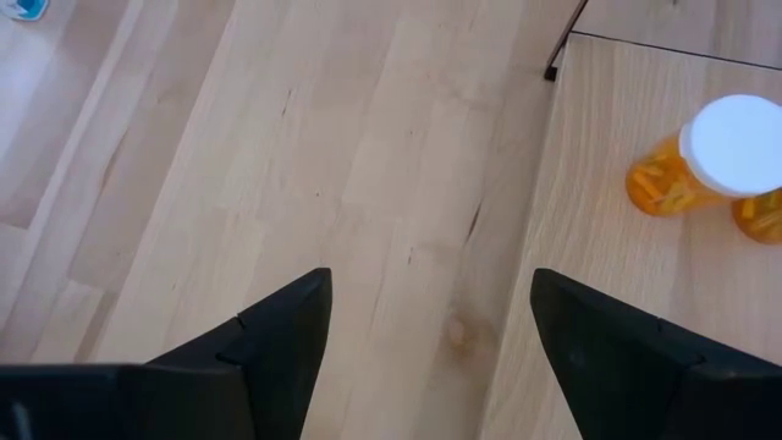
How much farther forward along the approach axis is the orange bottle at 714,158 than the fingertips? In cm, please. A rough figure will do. 7
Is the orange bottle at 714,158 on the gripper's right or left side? right
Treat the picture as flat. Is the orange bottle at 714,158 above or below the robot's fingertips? above
